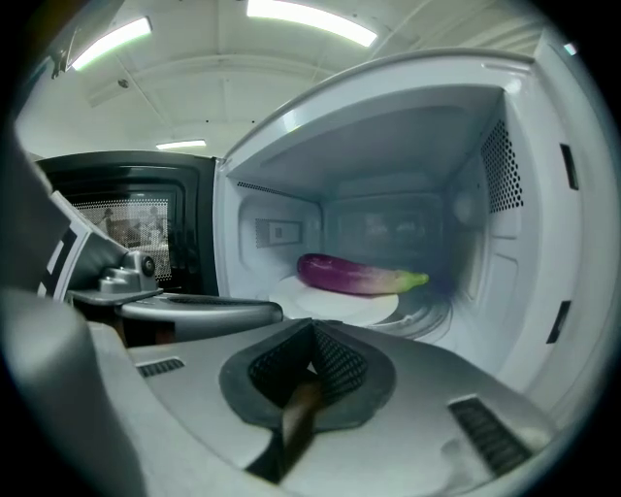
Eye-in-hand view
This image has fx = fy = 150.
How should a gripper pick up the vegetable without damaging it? Grip it gently around its thicker middle and lift it slowly so the skin isn't bruised.
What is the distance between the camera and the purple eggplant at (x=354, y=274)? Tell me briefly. From the lens, the purple eggplant at (x=354, y=274) is about 17.0 cm away.
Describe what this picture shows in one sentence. A wrist or gripper camera looks into an open white microwave where a purple eggplant with a pale green end rests on a white plate.
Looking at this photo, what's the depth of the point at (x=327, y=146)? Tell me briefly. Measured from the camera, the point at (x=327, y=146) is 12.5 cm away.
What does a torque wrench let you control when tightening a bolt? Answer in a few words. How much turning force is applied
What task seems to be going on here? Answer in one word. Microwaving
